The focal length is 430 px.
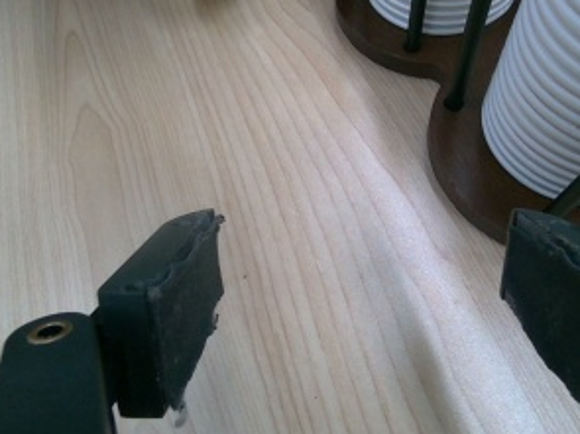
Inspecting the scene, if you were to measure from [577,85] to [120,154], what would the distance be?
0.190 m

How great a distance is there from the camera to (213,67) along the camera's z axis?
227 mm

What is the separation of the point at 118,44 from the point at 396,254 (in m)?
0.193

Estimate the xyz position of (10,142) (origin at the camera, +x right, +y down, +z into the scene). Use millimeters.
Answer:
(-140, -38, 227)

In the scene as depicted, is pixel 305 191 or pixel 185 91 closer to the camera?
pixel 305 191

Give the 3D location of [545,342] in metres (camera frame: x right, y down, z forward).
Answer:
(0.050, 0.025, 0.080)

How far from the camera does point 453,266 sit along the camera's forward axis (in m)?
0.162

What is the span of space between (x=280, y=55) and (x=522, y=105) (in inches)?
5.02

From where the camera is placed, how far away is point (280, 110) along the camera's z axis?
0.208 meters

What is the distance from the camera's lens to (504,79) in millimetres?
147

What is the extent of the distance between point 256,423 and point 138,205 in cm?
10.7

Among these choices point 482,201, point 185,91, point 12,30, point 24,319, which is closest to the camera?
point 482,201

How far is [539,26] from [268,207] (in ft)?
0.391

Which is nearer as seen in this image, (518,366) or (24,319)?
(518,366)

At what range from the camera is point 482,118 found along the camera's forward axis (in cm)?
17.0

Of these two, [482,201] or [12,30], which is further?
[12,30]

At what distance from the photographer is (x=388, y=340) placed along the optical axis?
15.5 cm

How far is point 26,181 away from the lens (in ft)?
0.705

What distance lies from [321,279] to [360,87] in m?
0.098

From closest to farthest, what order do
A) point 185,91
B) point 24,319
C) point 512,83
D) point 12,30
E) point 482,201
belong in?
point 512,83 → point 482,201 → point 24,319 → point 185,91 → point 12,30

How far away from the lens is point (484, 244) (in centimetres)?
16.4

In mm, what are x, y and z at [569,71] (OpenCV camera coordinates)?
(78, -41, 112)

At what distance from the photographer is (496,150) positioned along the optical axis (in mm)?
163
